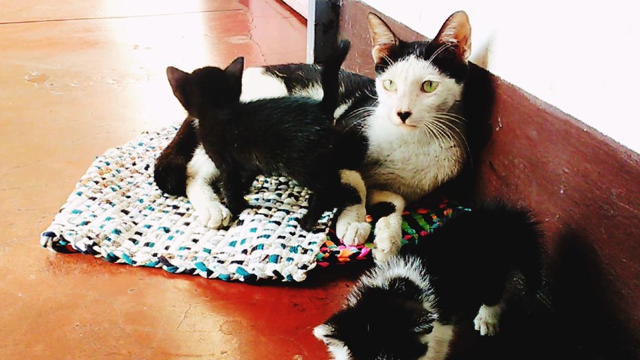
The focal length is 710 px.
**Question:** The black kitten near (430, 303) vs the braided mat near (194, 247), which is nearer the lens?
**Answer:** the black kitten

